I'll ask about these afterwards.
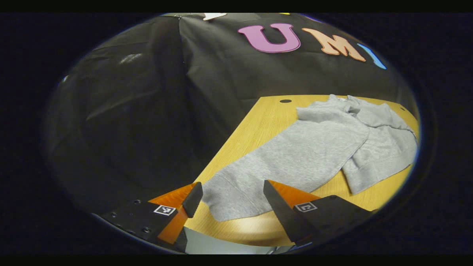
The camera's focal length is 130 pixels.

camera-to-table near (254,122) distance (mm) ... 414
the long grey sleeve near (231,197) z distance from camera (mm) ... 164
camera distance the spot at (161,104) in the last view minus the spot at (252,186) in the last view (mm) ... 327
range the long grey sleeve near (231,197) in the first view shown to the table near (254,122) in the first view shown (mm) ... 299
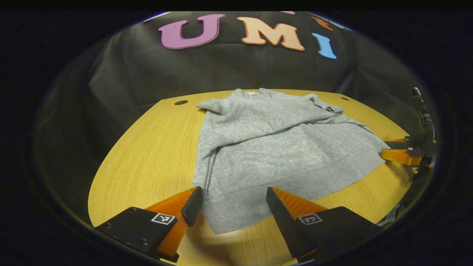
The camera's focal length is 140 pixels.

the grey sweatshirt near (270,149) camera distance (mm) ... 226
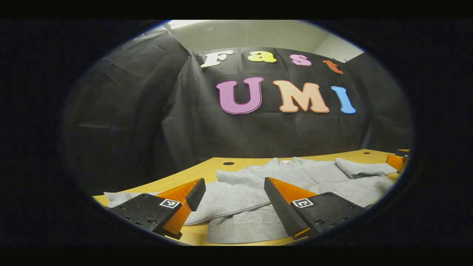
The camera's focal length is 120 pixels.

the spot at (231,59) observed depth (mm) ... 798
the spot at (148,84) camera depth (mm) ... 541
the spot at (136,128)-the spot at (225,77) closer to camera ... spot at (136,128)
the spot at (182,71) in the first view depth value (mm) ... 635
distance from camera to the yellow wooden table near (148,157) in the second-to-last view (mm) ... 219
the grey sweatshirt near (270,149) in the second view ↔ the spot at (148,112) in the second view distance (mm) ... 506
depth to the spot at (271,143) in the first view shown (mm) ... 274
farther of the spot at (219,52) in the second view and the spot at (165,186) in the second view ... spot at (219,52) in the second view
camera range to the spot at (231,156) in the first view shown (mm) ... 269
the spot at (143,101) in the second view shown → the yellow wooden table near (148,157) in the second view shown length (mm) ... 594
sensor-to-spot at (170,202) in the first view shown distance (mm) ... 82
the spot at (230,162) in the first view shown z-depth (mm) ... 251
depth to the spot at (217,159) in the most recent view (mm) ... 700
